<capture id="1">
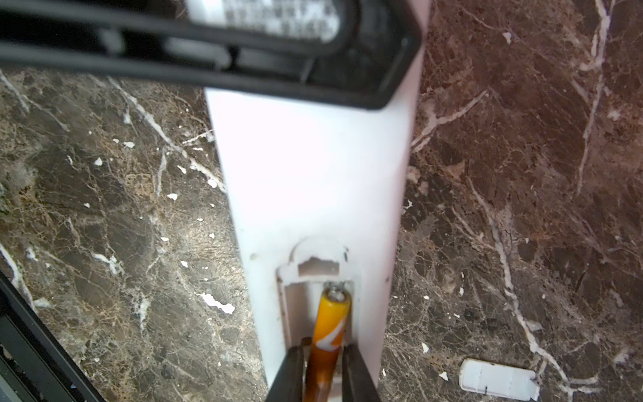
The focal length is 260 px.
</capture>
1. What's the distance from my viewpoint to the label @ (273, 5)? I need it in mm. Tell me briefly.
Depth: 44 mm.
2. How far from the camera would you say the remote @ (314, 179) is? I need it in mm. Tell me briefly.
62 mm, roughly.
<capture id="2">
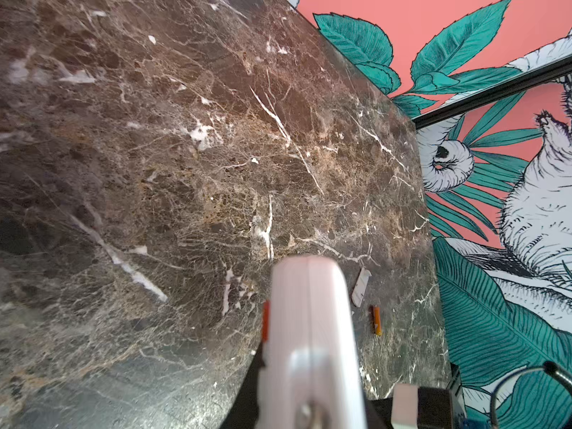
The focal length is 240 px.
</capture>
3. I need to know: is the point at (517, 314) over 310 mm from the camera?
Yes.
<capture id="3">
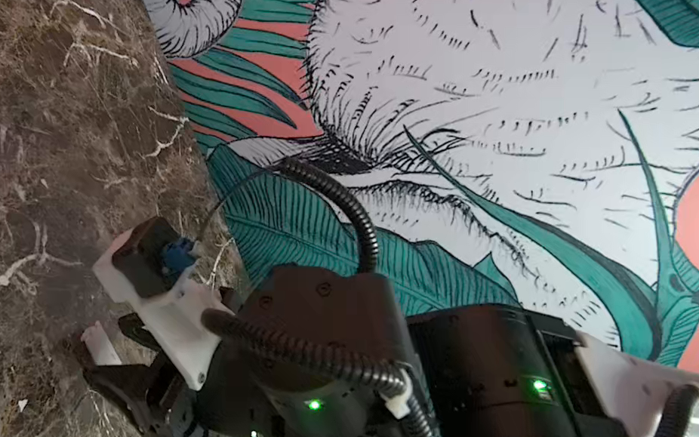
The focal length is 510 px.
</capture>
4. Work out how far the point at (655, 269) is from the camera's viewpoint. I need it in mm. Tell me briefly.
I'd estimate 791 mm.
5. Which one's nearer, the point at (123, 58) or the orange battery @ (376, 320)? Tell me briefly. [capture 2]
Going with the point at (123, 58).
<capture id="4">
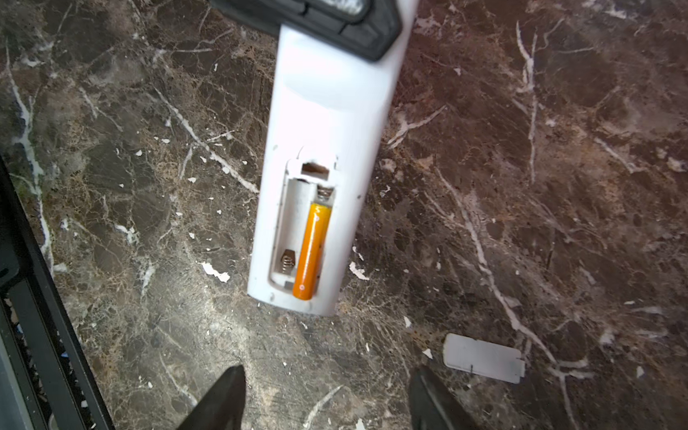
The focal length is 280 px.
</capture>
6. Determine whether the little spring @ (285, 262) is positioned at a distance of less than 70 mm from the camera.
No.
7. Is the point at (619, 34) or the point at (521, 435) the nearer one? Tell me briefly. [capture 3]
The point at (521, 435) is the nearer one.
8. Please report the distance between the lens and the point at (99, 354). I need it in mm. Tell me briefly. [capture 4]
Close to 236 mm.
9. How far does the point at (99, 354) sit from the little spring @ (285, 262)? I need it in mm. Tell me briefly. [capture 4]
About 242 mm.
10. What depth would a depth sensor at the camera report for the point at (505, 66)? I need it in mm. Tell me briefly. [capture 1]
Estimated at 210 mm.
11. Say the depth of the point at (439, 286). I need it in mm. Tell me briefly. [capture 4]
That's 249 mm.
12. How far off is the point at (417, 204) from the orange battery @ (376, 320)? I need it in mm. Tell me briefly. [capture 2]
Roughly 384 mm.
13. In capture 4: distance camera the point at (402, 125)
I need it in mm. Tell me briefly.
287 mm or so.
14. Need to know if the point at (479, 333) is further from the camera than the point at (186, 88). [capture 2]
Yes.
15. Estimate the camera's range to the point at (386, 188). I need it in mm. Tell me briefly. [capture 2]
About 529 mm from the camera.
